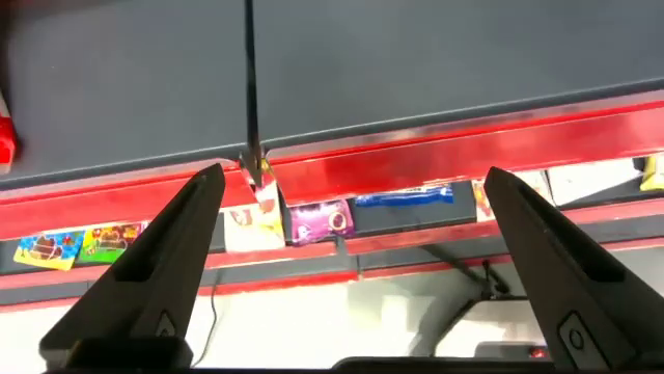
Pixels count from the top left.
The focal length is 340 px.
[request] Given 20 inches, is point (163, 39) nearer the camera than that? Answer yes or no.
[reply] yes
[request] What's nearer the camera in this picture, point (360, 167) or point (339, 330)?
[reply] point (360, 167)
[request] Judging by depth only, is point (633, 308) nearer to the viewer than point (346, 128)? Answer yes or no.
[reply] yes
